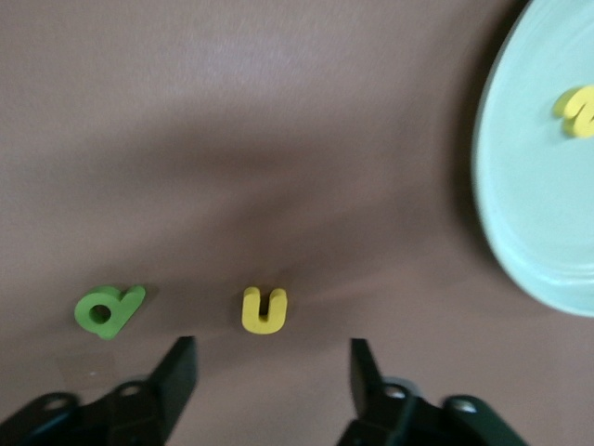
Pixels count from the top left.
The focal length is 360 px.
### depth check: the point at (29, 335) vs the point at (551, 368), which is farther
[A] the point at (551, 368)
[B] the point at (29, 335)
A

### depth check: the point at (283, 237) vs the point at (224, 28), which is farther
[A] the point at (283, 237)
[B] the point at (224, 28)
A

### I'd like to know the distance between the point at (224, 28) and the point at (551, 368).
[A] 181 mm
[B] 115 mm
[C] 285 mm
[D] 449 mm
C

### Find the distance between the point at (42, 356) and the camera.
[A] 192 mm
[B] 112 mm
[C] 567 mm
[D] 330 mm
A

### Tell me if the point at (316, 316) is beyond 100 mm from the camera.
[A] Yes
[B] No
A

### distance from camera to the point at (560, 189)?
[A] 275 mm
[B] 193 mm
[C] 562 mm
[D] 393 mm
B

